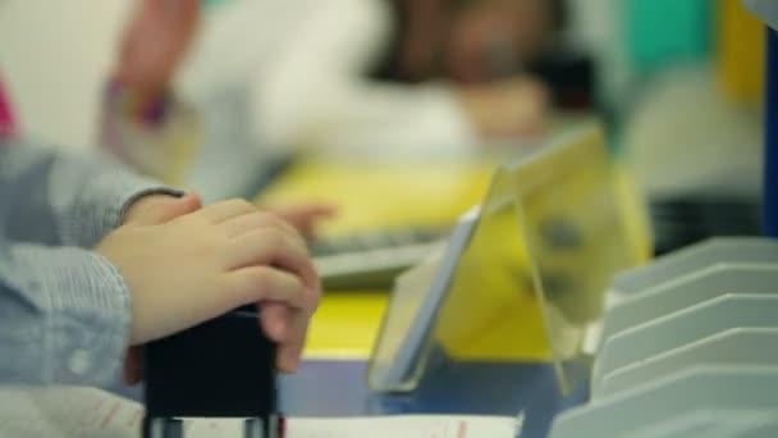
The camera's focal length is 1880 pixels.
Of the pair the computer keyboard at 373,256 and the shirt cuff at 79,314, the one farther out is the computer keyboard.
